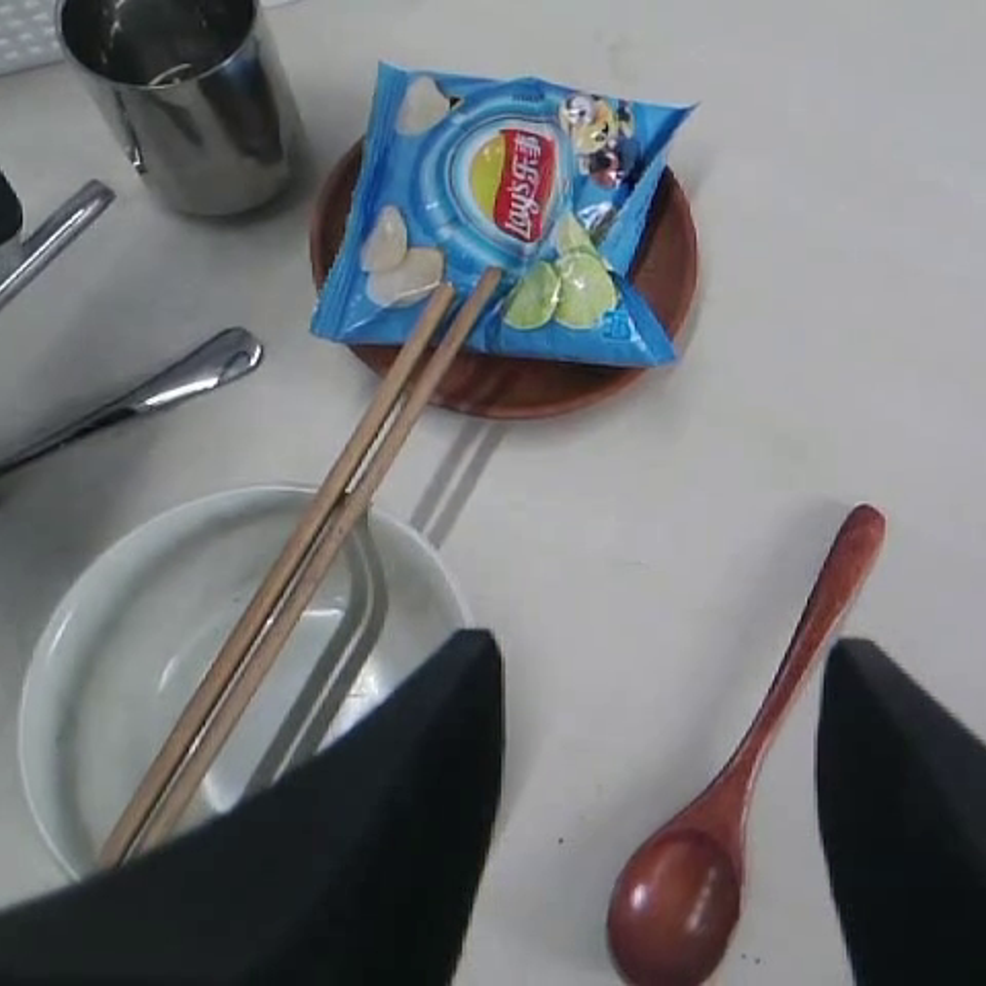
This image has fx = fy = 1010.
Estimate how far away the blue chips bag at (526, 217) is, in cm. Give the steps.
Real size ≈ 10.8 cm
Opposite edges: (354, 203), (644, 228)
Size in pixels = √((644 − 354)² + (228 − 203)²) = 291 px
Depth = focal length × real size / size in pixels = 1010 × 10.8 / 291 = 37.5 cm
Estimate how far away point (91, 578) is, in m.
0.301
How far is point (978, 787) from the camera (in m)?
0.084
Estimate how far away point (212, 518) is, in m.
0.316
